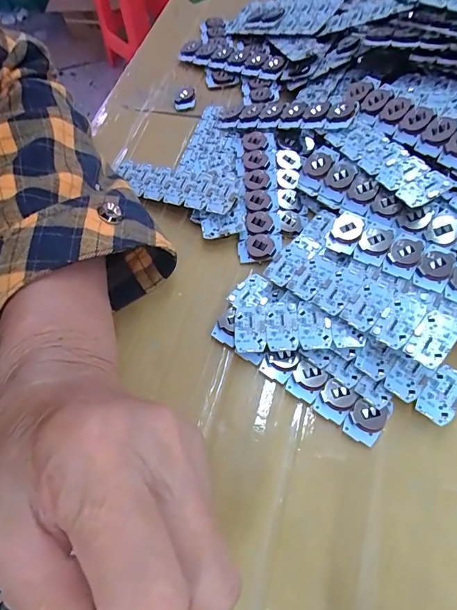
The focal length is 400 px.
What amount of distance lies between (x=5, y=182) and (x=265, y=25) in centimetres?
27.9

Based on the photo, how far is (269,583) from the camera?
0.612 feet

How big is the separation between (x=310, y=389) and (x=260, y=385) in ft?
0.092

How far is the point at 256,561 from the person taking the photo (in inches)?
7.53

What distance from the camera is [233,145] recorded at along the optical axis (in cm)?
31.0

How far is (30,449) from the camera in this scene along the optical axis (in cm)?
12.3

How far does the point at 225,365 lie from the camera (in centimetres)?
23.7

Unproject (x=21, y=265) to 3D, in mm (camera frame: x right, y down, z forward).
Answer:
(-101, -19, 195)

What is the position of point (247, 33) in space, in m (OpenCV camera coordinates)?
(0.018, -0.258, 0.378)

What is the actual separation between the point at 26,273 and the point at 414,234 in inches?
8.58

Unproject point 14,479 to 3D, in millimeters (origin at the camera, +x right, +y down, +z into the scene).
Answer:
(-69, 57, 130)

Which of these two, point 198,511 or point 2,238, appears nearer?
point 198,511

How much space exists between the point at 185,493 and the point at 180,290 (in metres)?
0.154

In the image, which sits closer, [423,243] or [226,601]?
[226,601]

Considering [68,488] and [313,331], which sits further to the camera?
[313,331]

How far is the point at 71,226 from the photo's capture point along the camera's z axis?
209 millimetres

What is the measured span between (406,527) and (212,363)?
5.04 inches

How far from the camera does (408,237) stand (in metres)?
0.241

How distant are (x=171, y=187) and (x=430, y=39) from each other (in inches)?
7.90

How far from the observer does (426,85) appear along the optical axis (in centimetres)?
27.8

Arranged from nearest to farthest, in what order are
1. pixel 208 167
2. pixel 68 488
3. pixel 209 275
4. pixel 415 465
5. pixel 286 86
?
pixel 68 488 → pixel 415 465 → pixel 209 275 → pixel 208 167 → pixel 286 86

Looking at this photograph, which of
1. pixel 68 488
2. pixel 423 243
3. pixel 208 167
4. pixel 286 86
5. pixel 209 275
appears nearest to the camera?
pixel 68 488

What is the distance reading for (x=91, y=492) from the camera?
0.109m
